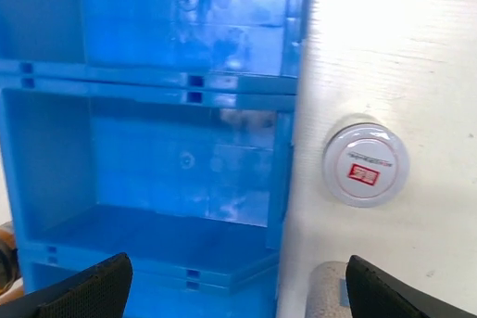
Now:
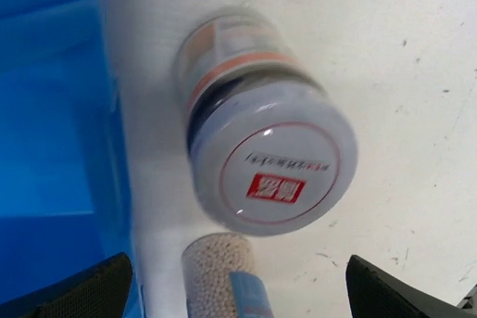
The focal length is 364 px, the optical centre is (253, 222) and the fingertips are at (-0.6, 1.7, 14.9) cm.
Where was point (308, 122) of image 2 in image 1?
[380, 139]
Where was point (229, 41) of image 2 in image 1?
[351, 119]
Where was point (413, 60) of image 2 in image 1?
out of view
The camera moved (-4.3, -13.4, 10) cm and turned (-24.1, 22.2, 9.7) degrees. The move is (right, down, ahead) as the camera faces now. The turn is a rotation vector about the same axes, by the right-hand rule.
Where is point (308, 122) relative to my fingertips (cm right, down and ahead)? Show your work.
In image 1: (380, 139)
Lens distortion: small
Corrected for the turn = (380, 139) rotated by (24.1, -22.2, -9.7) degrees = (211, -55)
Parallax in y = -55 - 122 = -177 px
Pixels from centre = -55 - 222 = -277 px
Depth = (focal length × move down - pixels from centre × move ahead) / parallax = (364 × (-13.4) - (-277) × 10) / (-177) = (-4877.6 - (-2770)) / (-177) = -2107.6 / (-177) = 11.9 cm
Right of the camera = (x - centre x) × depth / focal length = (308 - 253) × 11.9 / 364 = 1.8 cm
Down from the camera = (y - centre y) × depth / focal length = (122 - 222) × 11.9 / 364 = -3.3 cm
Offset = (right, down, depth) - fingertips = (1.8, -3.3, 11.9) - (-0.6, 1.7, 14.9) = (2.4, -5.0, -3.0) cm
Would the fingertips close on that exact spot? no
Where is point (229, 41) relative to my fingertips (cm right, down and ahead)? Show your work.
In image 1: (351, 119)
Lens distortion: small
Corrected for the turn = (351, 119) rotated by (24.1, -22.2, -9.7) degrees = (174, -85)
Parallax in y = -85 - 41 = -126 px
Pixels from centre = -85 - 222 = -307 px
Depth = (focal length × move down - pixels from centre × move ahead) / parallax = (364 × (-13.4) - (-307) × 10) / (-126) = (-4877.6 - (-3070)) / (-126) = -1807.6 / (-126) = 14.3 cm
Right of the camera = (x - centre x) × depth / focal length = (229 - 253) × 14.3 / 364 = -0.9 cm
Down from the camera = (y - centre y) × depth / focal length = (41 - 222) × 14.3 / 364 = -7.1 cm
Offset = (right, down, depth) - fingertips = (-0.9, -7.1, 14.3) - (-0.6, 1.7, 14.9) = (-0.3, -8.8, -0.6) cm
Would the fingertips close on that exact spot? no
